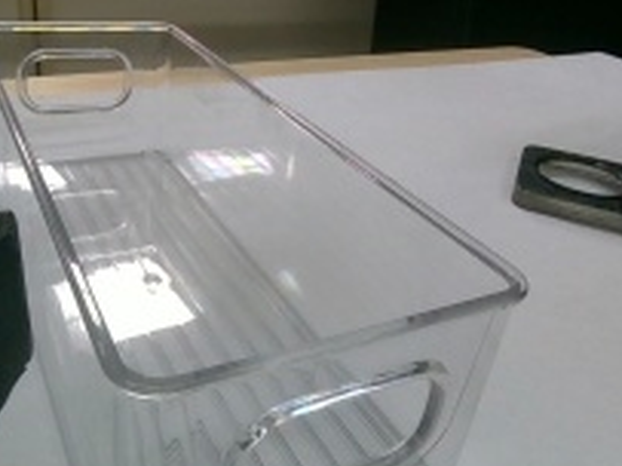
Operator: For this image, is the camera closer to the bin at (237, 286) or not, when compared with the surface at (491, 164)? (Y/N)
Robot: Y
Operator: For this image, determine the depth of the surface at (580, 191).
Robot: I'd say 37.4 cm.
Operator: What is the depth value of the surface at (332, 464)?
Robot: Its depth is about 20.0 cm.
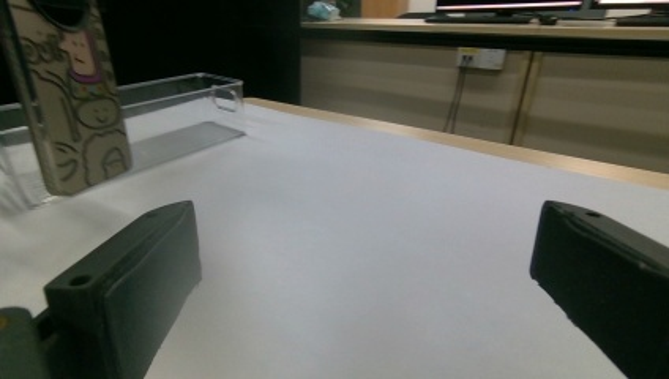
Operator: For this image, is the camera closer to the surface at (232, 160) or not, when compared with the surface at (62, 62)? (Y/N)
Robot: N
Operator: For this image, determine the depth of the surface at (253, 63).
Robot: I'd say 134.9 cm.
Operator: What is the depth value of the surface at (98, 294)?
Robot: Its depth is about 5.4 cm.
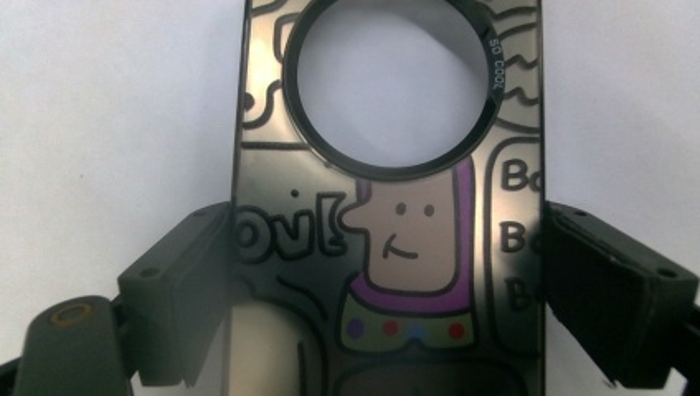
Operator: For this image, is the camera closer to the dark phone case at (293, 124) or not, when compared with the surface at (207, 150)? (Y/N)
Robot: Y
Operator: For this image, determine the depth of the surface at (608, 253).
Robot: I'd say 6.7 cm.
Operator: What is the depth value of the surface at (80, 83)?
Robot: Its depth is about 10.6 cm.
